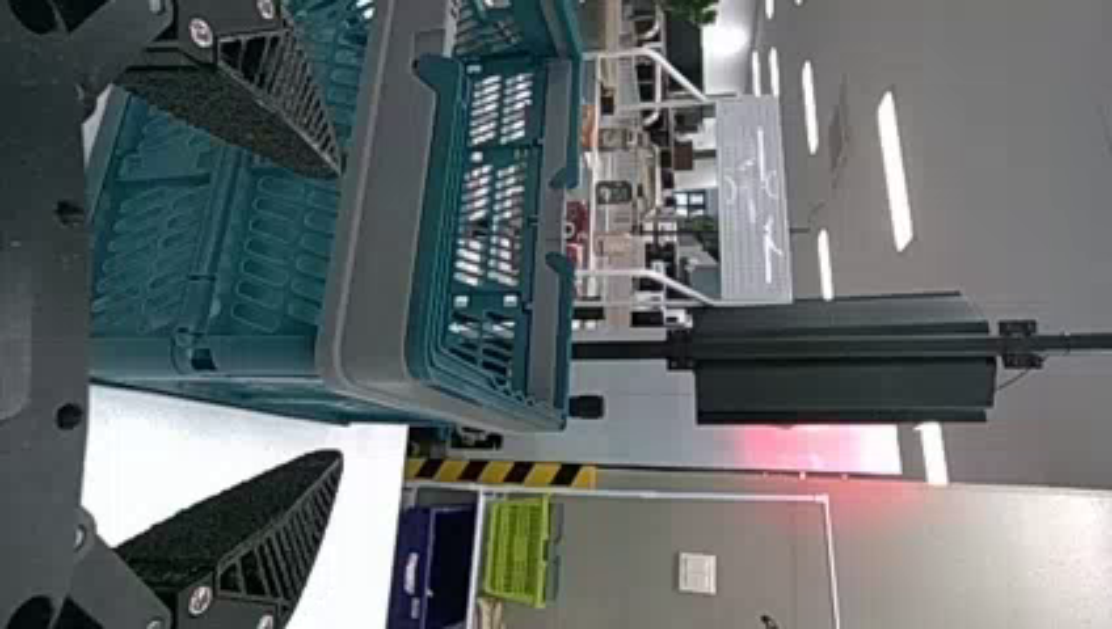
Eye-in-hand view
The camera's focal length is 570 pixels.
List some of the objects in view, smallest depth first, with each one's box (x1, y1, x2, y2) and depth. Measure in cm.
teal plastic basket: [92, 0, 574, 422]; 31.1 cm
white perforated panel: [716, 97, 792, 304]; 168.3 cm
lime green plastic crate: [483, 495, 551, 608]; 185.5 cm
dark blue plastic bin: [388, 506, 477, 629]; 188.2 cm

